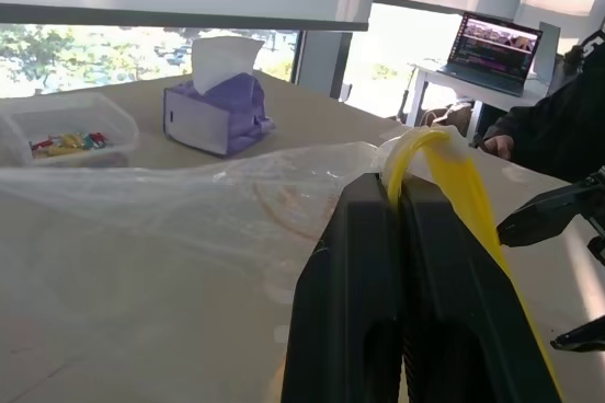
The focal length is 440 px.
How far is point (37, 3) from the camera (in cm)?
71.9
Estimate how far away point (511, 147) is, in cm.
102.8
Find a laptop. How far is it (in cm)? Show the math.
Location: (497, 50)
Edge pixels: (453, 42), (530, 64)
Apparent size = √((530 − 453)² + (64 − 42)²) = 80 px
Real size ≈ 28.7 cm
Depth = focal length × real size ÷ apparent size = 440 × 28.7 ÷ 80 = 157.8 cm
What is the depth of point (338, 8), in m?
1.327
